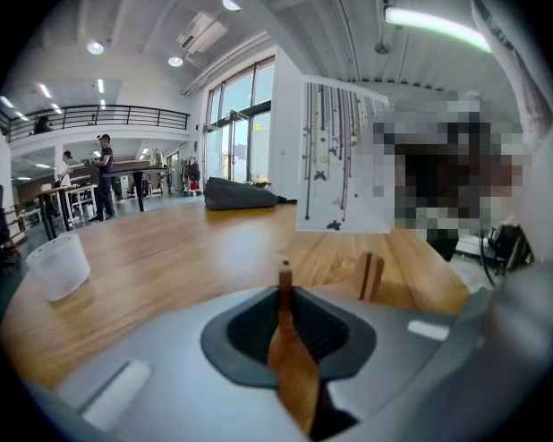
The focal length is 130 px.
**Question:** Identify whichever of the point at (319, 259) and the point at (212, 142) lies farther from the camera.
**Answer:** point at (212, 142)

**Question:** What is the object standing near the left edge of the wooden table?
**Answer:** It is a whitish, translucent cup.

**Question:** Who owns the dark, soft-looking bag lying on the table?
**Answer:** The photo can't tell us who owns the bag.

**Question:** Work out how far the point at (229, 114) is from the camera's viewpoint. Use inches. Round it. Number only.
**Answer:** 117

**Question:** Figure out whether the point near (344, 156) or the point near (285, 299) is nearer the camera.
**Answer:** point near (285, 299)

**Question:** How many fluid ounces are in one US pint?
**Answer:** 16 US fluid ounces

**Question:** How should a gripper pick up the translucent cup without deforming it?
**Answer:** Gently, with a light grip

